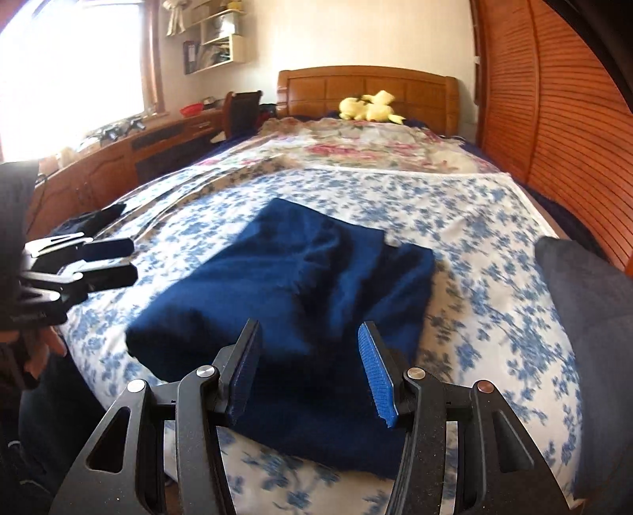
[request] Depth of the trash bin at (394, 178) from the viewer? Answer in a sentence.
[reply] This photo doesn't show any trash bin.
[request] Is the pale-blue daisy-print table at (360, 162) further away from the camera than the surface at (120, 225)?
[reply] I don't see the pale-blue daisy-print table anywhere in the frame.
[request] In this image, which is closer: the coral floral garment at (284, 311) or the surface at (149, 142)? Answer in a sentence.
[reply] I don't see the coral floral garment anywhere in the frame.
[request] Find a bed and give the pixel.
[reply] (495, 277)
